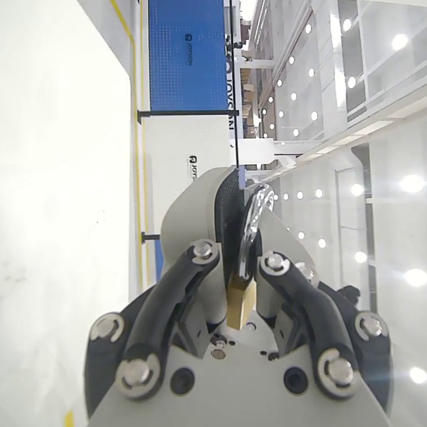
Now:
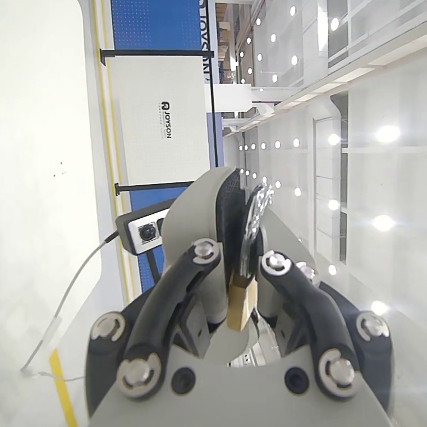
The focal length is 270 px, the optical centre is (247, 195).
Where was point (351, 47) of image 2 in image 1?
[369, 102]
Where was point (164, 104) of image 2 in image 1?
[191, 158]
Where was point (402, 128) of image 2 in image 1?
[426, 178]
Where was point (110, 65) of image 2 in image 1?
[145, 124]
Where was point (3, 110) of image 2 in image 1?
[59, 163]
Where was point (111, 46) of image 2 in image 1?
[147, 107]
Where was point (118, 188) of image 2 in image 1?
[144, 237]
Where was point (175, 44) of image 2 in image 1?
[204, 104]
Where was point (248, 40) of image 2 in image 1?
[270, 99]
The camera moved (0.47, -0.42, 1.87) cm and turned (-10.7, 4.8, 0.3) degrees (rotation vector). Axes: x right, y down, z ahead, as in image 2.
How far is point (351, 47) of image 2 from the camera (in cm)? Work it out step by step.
Same point in image 1: (369, 102)
Lens distortion: small
Without the rotation = (369, 102) rotated by (10.7, -4.8, -0.3) degrees = (351, 45)
Parallax in y = 45 - 47 = -2 px, too small to triangulate
Depth by eye ≈ 450.4 cm
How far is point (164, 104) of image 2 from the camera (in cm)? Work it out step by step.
Same point in image 1: (191, 158)
Lens distortion: small
Without the rotation = (191, 158) rotated by (10.7, -4.8, -0.3) degrees = (163, 104)
Parallax in x = 163 - 164 = -1 px, too small to triangulate
Depth by eye ≈ 231.0 cm
